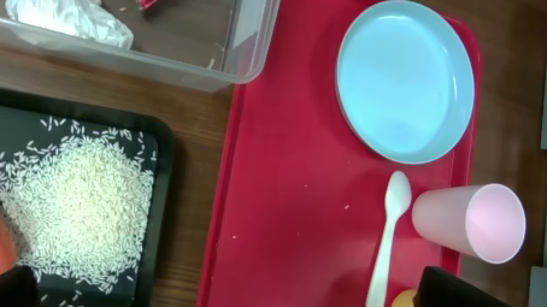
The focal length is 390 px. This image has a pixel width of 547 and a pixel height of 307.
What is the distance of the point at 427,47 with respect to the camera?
1.587ft

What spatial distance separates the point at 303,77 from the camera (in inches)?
16.66

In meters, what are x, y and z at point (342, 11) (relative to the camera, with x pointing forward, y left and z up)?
(0.447, -0.077, 0.160)

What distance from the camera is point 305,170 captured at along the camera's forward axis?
1.370ft

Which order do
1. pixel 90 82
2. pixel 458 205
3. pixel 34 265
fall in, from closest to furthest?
pixel 34 265 < pixel 90 82 < pixel 458 205

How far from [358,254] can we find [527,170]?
0.275 metres

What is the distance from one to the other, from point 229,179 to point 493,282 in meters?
0.360

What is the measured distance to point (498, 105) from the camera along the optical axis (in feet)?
1.744

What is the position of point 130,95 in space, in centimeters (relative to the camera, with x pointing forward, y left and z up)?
(35.6, 13.5, 5.5)

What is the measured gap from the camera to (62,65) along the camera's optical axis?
334 mm

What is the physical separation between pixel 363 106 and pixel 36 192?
0.340 metres

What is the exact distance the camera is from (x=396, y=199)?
1.487ft

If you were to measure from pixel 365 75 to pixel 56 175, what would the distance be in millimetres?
336

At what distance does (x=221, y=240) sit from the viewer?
1.242ft

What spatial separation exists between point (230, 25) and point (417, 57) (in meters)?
0.230

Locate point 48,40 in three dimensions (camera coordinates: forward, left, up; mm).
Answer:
(276, 170, 86)

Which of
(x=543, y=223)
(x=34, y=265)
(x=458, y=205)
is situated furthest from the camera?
(x=543, y=223)

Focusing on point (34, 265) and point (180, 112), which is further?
point (180, 112)

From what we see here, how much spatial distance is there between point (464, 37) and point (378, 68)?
0.132m

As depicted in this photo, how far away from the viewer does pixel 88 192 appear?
0.332 metres

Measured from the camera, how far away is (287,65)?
417 millimetres

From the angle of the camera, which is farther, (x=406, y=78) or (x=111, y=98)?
(x=406, y=78)

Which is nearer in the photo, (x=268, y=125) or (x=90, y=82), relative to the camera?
(x=90, y=82)
